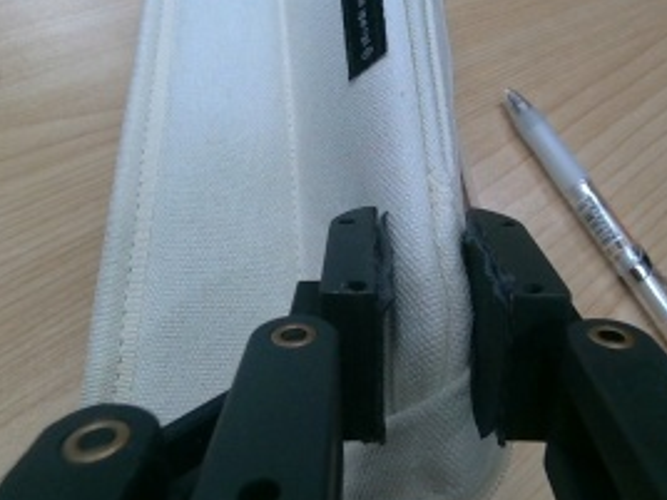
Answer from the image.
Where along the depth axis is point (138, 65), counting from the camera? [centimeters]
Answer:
21.1 centimeters
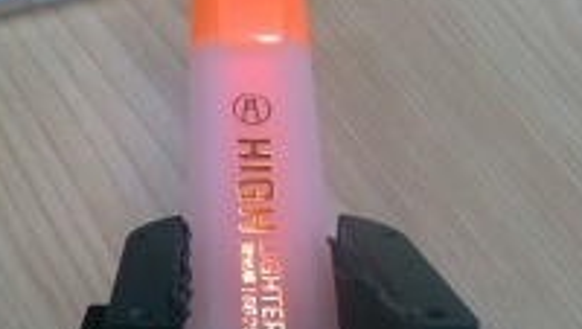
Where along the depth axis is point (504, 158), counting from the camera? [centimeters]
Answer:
17.6 centimeters
